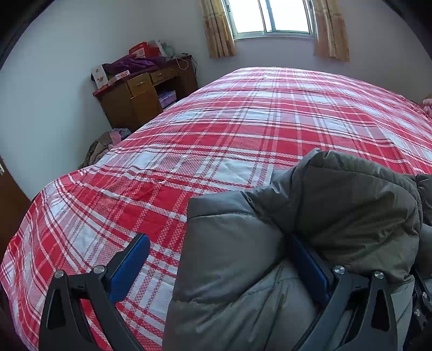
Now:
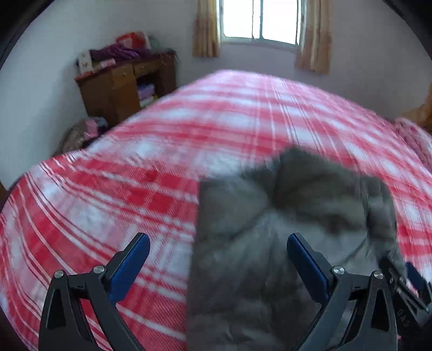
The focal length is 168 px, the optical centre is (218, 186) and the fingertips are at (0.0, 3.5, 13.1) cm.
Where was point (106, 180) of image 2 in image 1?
[103, 196]
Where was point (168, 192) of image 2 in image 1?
[162, 209]
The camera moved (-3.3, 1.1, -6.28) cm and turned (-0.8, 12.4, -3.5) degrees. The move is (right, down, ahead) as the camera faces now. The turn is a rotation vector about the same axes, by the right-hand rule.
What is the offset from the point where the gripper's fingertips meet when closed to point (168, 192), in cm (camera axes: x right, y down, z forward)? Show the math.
Match in image 1: (162, 209)
Lens distortion: small
Without the rotation = (162, 209) rotated by (0.8, -12.4, 3.5) degrees = (116, 204)
Parallax in x = 116 - 168 = -52 px
Pixels from centre = 116 - 218 = -102 px
Depth = (focal length × move right - pixels from centre × move ahead) / parallax = (168 × (-3.3) - (-102) × (-6.28)) / (-52) = (-554.4 - 640.56) / (-52) = -1194.96 / (-52) = 23.0 cm
Right of the camera ≈ -7.1 cm
Down from the camera ≈ 0.9 cm
Offset = (right, down, depth) - fingertips = (-7.1, 0.9, 23.0) - (0.0, 3.5, 13.1) = (-7.1, -2.6, 9.9) cm
Would closing now pinch that exact spot? no
